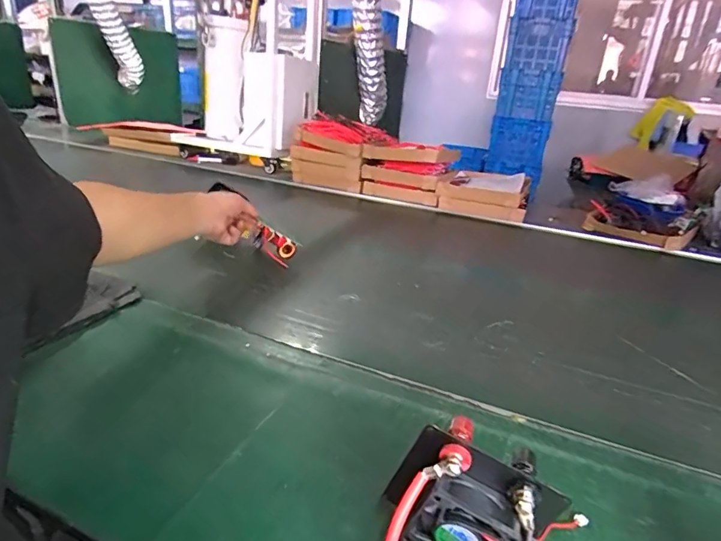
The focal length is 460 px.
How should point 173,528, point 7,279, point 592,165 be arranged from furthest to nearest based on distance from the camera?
point 592,165 > point 173,528 > point 7,279

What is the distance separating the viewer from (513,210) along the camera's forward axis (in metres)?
1.21

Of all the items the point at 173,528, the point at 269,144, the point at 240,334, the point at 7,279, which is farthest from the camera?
the point at 269,144

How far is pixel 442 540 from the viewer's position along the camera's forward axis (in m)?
0.30

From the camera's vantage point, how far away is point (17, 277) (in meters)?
0.30

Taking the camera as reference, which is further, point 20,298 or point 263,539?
point 263,539

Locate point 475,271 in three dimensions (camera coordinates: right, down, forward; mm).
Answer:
(282, 2, 1133)

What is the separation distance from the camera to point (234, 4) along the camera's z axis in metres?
1.54

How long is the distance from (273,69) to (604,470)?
137.7 centimetres

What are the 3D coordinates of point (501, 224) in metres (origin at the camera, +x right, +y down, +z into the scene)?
(0.378, -0.125, 1.240)

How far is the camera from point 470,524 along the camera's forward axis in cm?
29.4

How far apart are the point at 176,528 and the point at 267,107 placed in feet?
4.42

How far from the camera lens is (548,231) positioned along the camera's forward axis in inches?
47.19

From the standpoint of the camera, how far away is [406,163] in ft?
4.28

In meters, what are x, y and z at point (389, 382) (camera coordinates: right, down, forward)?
(0.033, 0.127, 0.525)

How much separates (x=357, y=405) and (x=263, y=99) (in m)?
1.26

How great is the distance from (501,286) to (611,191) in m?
0.53

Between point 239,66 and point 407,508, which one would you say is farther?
point 239,66

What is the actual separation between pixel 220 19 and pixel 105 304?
126.3 centimetres

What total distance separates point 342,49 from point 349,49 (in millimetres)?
34

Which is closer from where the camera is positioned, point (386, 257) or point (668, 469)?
point (668, 469)

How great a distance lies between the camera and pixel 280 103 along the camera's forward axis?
1472 mm

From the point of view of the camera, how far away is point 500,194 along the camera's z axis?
121.4 cm
